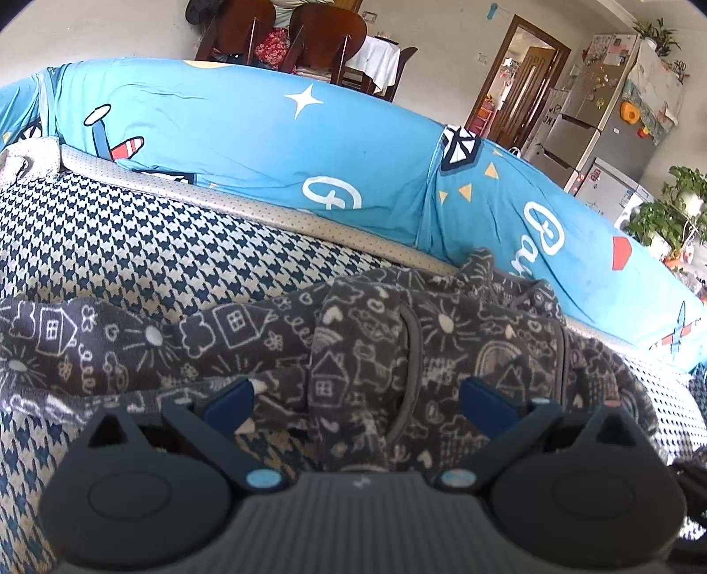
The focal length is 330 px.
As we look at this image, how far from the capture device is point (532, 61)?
127.32 inches

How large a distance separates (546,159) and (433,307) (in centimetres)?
272.8

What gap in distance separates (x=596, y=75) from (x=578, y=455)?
2.835 meters

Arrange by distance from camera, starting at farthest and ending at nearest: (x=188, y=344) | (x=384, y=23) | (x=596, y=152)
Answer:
(x=384, y=23) > (x=596, y=152) > (x=188, y=344)

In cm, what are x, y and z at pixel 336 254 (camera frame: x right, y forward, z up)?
(-2.9, 38.4, 5.9)

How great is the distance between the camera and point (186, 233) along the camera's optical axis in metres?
0.330

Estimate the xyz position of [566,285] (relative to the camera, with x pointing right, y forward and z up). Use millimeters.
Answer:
(321, 442, 30)

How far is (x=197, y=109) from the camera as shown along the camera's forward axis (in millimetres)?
351

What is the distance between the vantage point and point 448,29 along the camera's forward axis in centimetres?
277.8

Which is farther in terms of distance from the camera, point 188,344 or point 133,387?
point 188,344

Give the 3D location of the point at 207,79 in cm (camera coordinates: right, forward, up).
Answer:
(-21.0, 33.7, 30.8)

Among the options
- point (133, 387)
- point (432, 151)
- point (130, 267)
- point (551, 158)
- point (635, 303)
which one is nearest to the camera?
point (133, 387)

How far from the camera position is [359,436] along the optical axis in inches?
7.37

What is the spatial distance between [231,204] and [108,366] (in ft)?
0.880

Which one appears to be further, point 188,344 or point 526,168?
point 526,168

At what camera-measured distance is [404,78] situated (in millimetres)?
3236

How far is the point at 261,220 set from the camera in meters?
0.387

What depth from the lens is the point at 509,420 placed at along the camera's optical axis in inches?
3.79

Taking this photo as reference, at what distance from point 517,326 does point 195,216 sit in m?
0.368

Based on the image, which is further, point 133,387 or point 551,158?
point 551,158

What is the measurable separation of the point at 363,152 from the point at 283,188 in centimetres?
11.3

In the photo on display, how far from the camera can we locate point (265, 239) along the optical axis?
1.198 feet

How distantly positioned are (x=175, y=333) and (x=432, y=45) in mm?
4237
